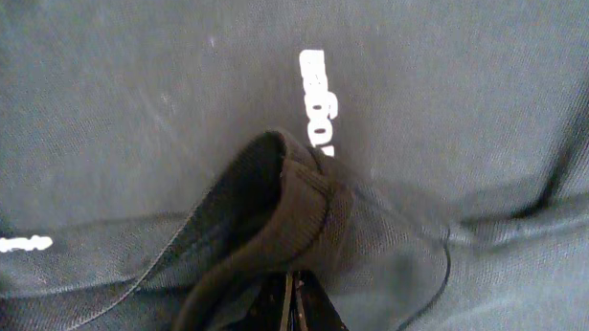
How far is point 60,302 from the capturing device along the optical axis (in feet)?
0.355

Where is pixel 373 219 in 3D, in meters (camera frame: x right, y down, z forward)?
(0.028, 0.019, 0.110)

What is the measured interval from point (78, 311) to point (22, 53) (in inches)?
3.90

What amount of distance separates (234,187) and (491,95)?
9.9 cm

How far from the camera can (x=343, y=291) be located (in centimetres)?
11.1

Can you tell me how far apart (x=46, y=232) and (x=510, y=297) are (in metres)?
0.170

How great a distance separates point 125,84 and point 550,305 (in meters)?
0.177

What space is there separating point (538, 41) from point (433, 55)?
0.039 metres

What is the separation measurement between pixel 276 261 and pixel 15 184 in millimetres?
100

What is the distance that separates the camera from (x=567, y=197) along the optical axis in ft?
0.361

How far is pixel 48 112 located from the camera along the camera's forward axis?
4.65 inches

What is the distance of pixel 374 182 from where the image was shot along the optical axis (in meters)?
0.113

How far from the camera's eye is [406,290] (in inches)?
4.40

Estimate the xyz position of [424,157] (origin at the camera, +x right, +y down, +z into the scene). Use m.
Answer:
(0.047, -0.003, 0.112)

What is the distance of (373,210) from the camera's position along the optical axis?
111mm

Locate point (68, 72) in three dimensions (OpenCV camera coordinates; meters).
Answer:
(-0.087, -0.036, 0.118)

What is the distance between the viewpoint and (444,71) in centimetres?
11.4

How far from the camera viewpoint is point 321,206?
0.107 m
